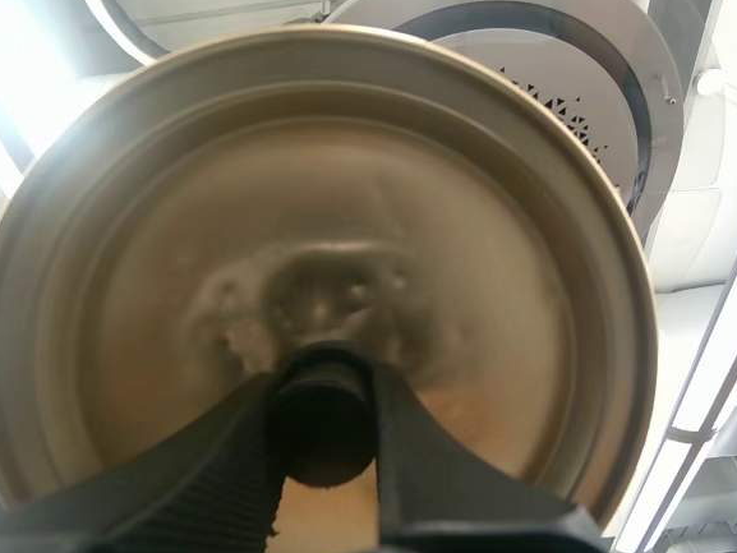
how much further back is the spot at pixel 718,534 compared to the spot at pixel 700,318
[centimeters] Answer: ~131 cm
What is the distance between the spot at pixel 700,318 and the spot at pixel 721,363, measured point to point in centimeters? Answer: ~20 cm
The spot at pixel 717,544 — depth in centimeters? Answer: ~303 cm
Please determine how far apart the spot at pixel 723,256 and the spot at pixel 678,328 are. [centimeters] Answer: ~58 cm
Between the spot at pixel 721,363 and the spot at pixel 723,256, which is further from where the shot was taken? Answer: the spot at pixel 723,256
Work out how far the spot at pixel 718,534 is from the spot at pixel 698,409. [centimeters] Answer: ~201 cm
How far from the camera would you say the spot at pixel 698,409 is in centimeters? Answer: ~177 cm
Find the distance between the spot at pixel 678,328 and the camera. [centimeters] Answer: ~172 cm
